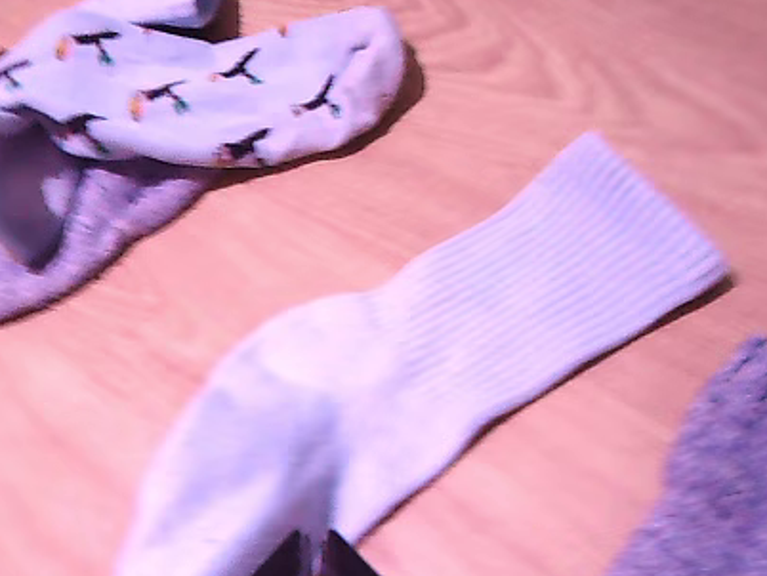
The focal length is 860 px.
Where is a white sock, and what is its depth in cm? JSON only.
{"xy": [357, 391], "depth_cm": 27.4}
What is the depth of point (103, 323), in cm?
32.8
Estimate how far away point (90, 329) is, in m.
0.328
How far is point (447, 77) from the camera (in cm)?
34.5
